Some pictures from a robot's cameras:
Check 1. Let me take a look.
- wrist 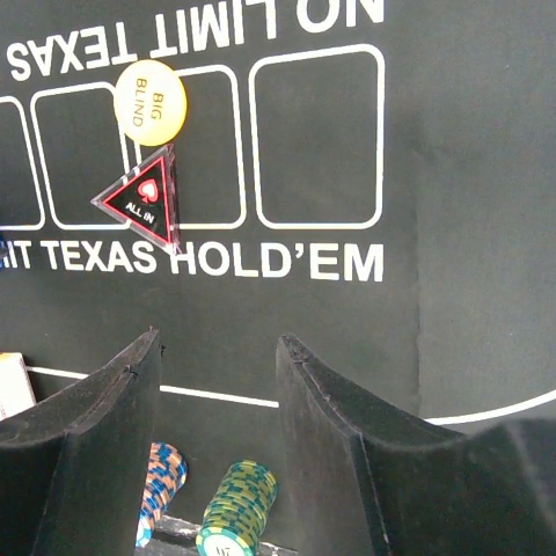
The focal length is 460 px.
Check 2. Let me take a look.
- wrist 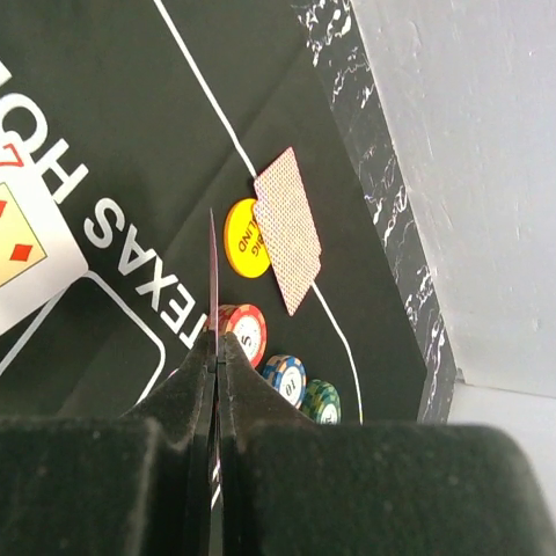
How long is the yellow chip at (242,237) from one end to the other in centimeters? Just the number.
4.8
